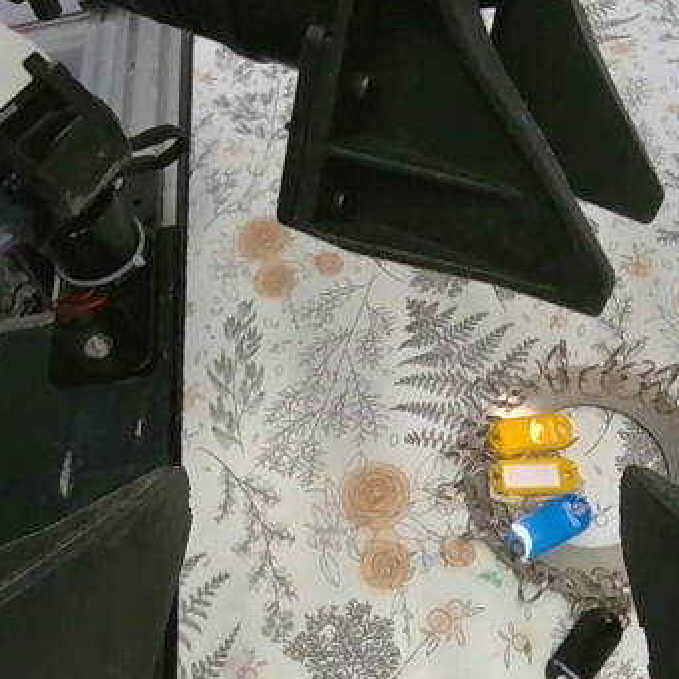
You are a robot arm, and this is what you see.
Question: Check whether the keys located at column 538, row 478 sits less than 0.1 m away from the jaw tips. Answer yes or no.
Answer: No.

